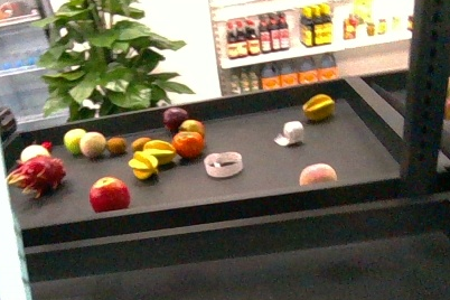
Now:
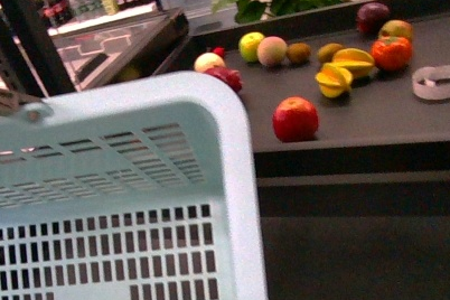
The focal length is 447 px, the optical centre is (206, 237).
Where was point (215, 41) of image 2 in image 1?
[42, 137]
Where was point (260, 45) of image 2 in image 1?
[82, 139]
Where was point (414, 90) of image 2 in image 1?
[207, 170]
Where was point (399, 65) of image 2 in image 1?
[195, 153]
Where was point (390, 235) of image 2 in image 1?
[184, 277]
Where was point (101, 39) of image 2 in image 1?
out of view
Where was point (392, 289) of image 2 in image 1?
out of view
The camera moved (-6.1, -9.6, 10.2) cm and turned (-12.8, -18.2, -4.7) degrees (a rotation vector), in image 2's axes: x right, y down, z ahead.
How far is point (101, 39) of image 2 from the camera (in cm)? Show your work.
In image 1: out of view, so can't triangulate
Depth by eye ≈ 148.0 cm
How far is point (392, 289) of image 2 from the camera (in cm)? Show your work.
In image 1: out of view, so can't triangulate
Depth by eye ≈ 59.8 cm
